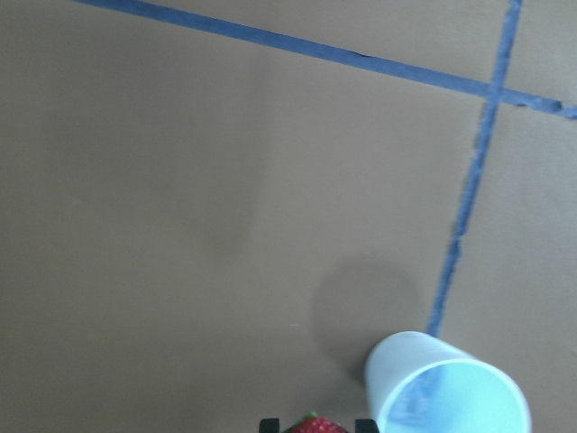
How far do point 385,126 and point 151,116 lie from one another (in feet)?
0.511

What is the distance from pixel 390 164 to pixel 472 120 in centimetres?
6.3

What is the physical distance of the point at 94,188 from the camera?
0.913ft

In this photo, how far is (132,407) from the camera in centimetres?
28.4

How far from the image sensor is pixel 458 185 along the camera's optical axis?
28.6cm

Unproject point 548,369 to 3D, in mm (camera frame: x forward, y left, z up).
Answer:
(292, -182, -105)

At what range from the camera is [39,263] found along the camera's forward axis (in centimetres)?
27.8

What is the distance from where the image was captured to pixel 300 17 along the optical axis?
27.8 centimetres

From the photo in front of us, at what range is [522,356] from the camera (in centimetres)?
29.1

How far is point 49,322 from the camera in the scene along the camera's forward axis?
0.280 meters

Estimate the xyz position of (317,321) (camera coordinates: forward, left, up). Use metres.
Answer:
(0.286, -0.020, -0.070)

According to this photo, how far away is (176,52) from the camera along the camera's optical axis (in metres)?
0.277

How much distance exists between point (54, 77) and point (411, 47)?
0.778ft

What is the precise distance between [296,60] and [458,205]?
0.147m

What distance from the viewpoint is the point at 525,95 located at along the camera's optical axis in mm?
285

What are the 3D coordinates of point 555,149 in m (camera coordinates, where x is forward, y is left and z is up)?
(0.287, -0.183, 0.048)

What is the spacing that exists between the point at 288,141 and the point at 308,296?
0.347ft

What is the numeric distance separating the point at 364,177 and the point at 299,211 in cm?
5.0
